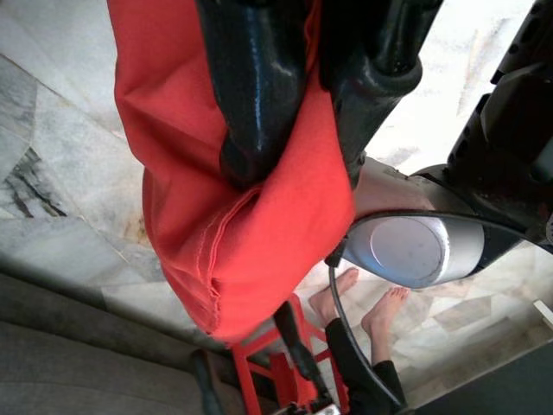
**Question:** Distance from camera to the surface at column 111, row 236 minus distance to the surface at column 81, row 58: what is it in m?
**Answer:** The difference in camera distance, the surface at column 111, row 236 minus the surface at column 81, row 58, is 0.274 m.

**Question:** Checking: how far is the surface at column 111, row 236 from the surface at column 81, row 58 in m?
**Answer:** The Euclidean distance from the surface at column 111, row 236 to the surface at column 81, row 58 measures 0.491 m.

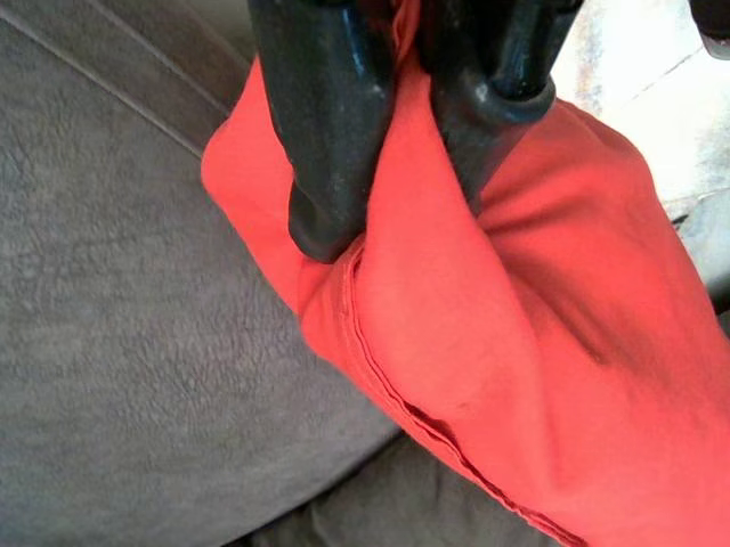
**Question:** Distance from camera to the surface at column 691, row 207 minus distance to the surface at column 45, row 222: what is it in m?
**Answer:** The difference in camera distance, the surface at column 691, row 207 minus the surface at column 45, row 222, is 0.611 m.

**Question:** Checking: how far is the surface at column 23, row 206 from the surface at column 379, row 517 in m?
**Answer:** The Euclidean distance from the surface at column 23, row 206 to the surface at column 379, row 517 measures 0.242 m.

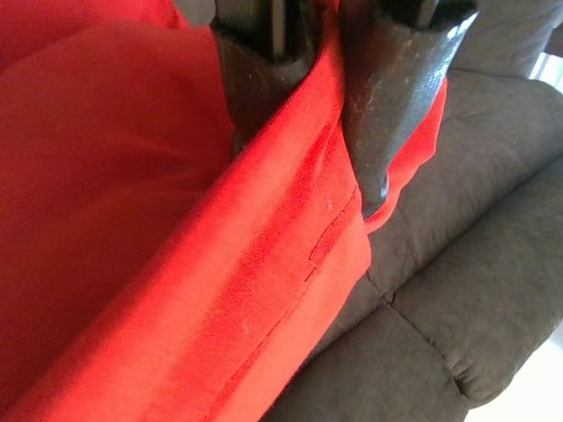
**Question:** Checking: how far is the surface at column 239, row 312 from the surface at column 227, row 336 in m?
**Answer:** The Euclidean distance from the surface at column 239, row 312 to the surface at column 227, row 336 measures 0.005 m.

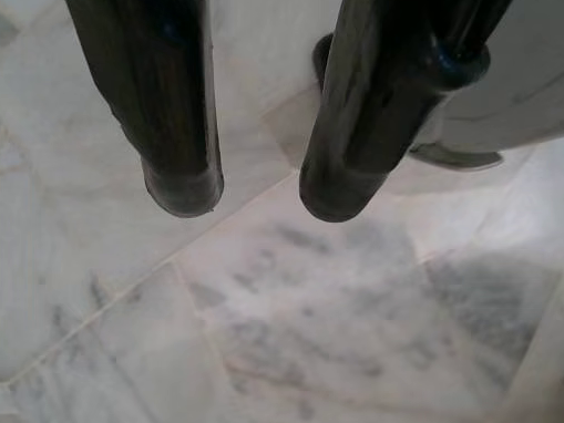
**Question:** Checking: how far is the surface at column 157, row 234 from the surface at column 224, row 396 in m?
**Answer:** The Euclidean distance from the surface at column 157, row 234 to the surface at column 224, row 396 measures 0.255 m.

